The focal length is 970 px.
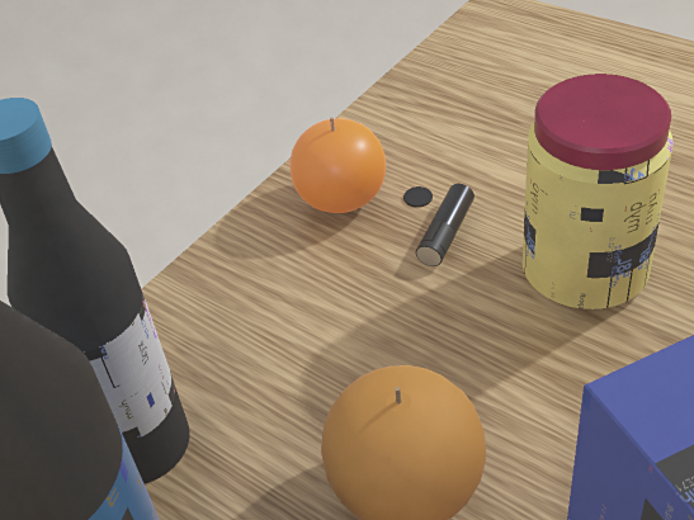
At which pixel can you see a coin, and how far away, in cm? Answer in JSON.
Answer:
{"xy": [418, 197], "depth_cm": 68.1}

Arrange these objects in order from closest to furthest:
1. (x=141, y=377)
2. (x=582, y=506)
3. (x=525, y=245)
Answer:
(x=582, y=506), (x=141, y=377), (x=525, y=245)

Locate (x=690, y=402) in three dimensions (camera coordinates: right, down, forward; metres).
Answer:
(0.109, 0.045, 0.312)

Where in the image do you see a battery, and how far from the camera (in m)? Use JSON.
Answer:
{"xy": [444, 225], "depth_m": 0.635}

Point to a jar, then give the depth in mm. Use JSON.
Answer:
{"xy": [595, 189], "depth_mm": 522}

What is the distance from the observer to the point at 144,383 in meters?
0.489

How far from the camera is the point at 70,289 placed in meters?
0.433

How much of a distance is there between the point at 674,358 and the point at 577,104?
24.4 cm

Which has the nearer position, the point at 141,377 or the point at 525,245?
the point at 141,377

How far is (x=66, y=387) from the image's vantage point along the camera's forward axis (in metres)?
0.330

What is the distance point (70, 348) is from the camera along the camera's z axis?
348mm

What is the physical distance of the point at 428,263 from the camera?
633mm

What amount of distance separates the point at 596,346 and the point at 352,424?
183 millimetres

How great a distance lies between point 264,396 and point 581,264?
7.89 inches

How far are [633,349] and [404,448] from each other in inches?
7.38

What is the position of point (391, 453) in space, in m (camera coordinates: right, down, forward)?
(0.021, 0.090, 0.452)

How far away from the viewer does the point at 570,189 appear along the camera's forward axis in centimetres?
52.9

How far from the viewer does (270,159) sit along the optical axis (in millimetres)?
2082

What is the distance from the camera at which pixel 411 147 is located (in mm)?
724
